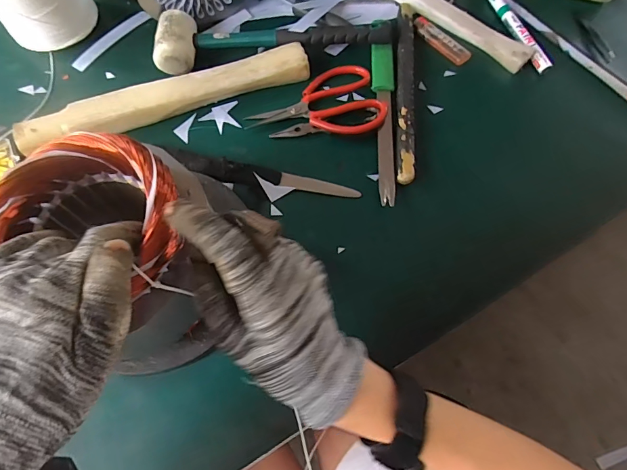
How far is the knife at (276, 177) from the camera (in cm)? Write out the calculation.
Edges: (168, 151), (362, 196)
Actual span parallel to the image plane ≈ 21.4 cm
Span in the image = √((362 − 168)² + (196 − 151)²) = 199 px
Focal length ≈ 390 px
Depth = focal length × actual span ÷ span in the image = 390 × 21.4 ÷ 199 = 41.9 cm
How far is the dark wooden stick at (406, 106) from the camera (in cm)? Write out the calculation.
Edges: (404, 5), (406, 184)
Actual span parallel to the image plane ≈ 21.1 cm
Span in the image = √((406 − 404)² + (184 − 5)²) = 179 px
Depth = focal length × actual span ÷ span in the image = 390 × 21.1 ÷ 179 = 46.0 cm
